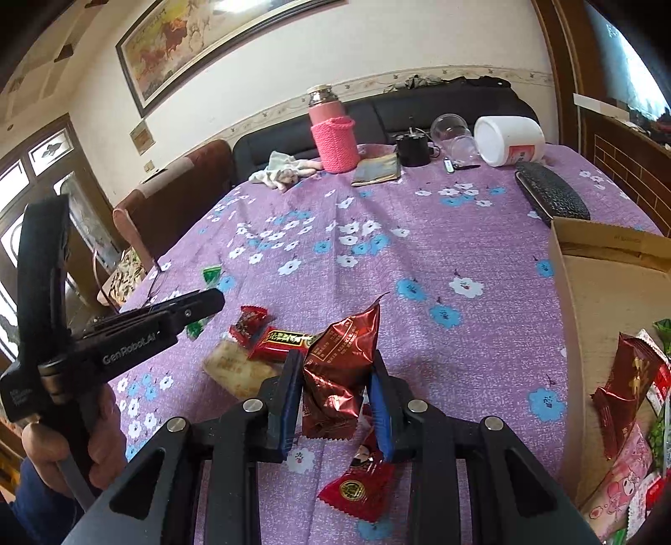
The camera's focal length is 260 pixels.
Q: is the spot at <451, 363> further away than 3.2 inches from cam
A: yes
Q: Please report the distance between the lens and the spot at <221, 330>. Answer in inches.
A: 10
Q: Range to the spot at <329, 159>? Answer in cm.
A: 46
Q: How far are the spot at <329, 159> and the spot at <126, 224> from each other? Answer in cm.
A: 120
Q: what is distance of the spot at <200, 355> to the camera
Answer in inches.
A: 9
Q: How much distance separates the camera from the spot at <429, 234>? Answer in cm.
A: 25
